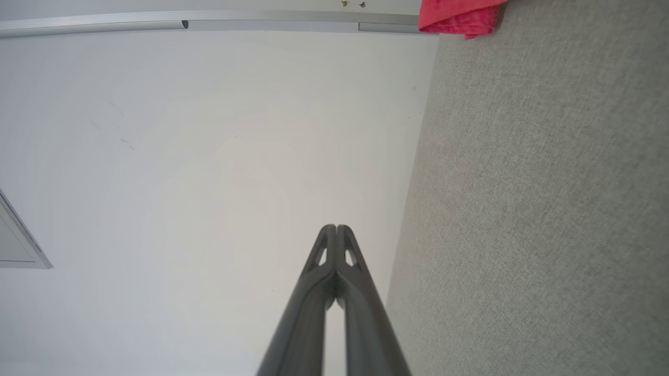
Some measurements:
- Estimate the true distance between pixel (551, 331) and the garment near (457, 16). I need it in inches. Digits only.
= 9.0
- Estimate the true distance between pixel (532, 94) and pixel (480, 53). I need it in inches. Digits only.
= 3.1
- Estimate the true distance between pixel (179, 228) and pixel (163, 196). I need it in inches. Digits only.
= 3.6
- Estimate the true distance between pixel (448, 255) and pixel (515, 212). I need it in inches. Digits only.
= 3.9
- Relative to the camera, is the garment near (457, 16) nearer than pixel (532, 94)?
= no
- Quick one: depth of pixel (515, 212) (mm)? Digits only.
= 167
